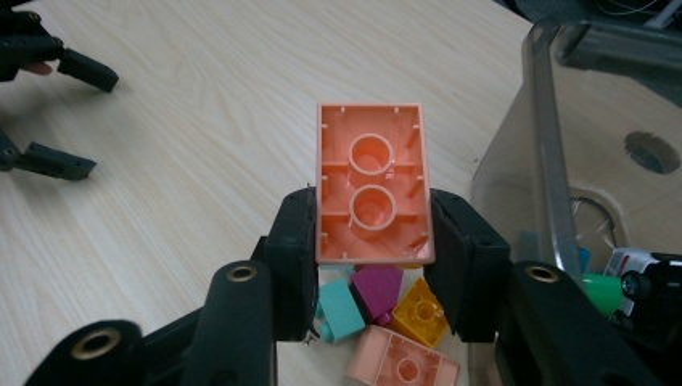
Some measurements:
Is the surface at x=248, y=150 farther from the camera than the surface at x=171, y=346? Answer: Yes
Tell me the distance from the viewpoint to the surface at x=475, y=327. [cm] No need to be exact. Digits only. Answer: 8
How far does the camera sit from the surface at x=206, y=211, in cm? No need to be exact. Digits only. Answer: 26
